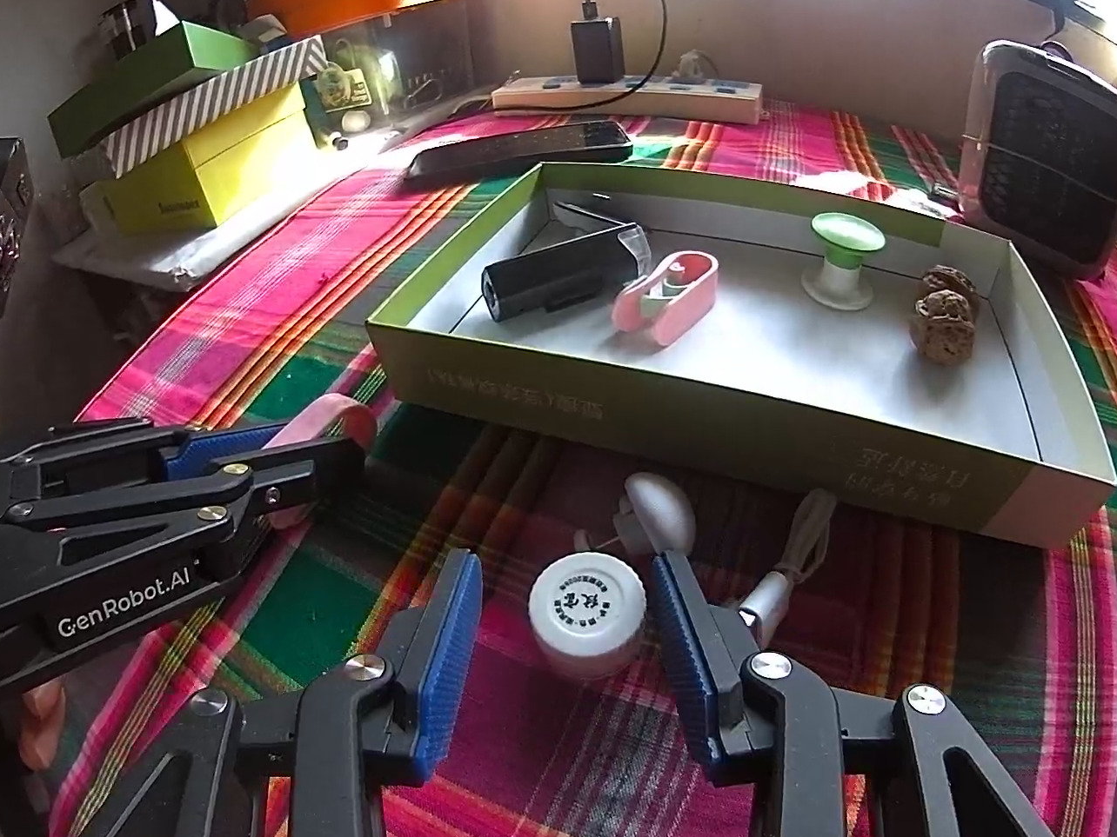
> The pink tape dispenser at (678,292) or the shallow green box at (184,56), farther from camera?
The shallow green box
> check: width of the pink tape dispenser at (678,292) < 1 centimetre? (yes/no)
No
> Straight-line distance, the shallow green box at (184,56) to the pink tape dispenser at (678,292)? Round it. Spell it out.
Thirty-eight centimetres
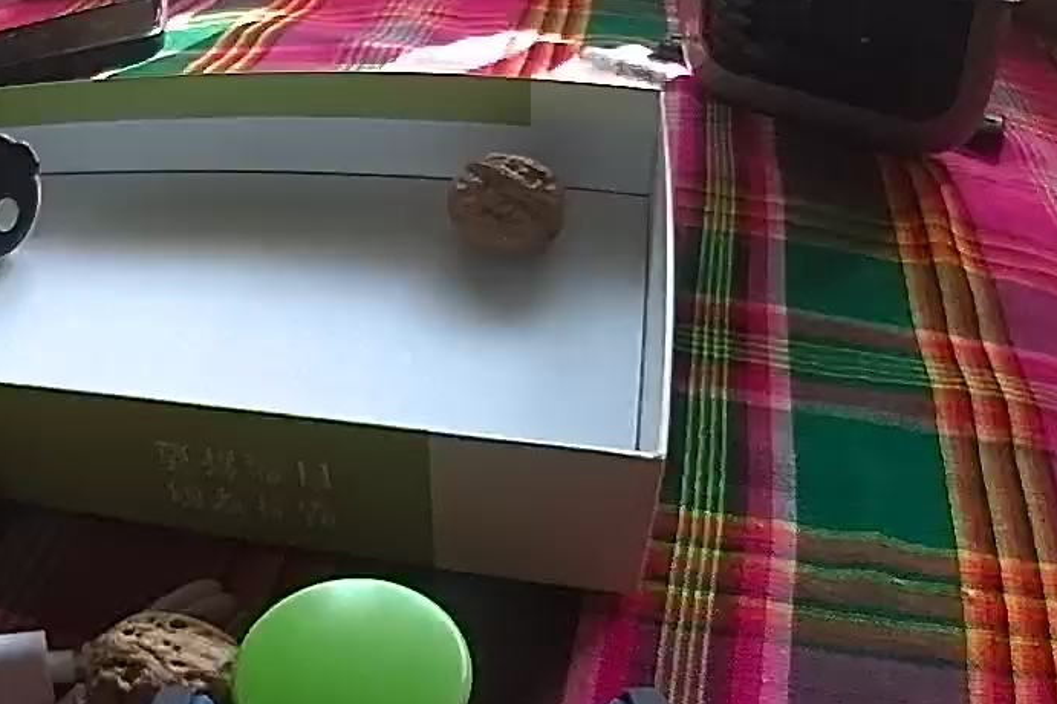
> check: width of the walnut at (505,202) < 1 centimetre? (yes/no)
No
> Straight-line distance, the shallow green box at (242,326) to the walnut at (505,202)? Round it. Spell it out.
Seven centimetres
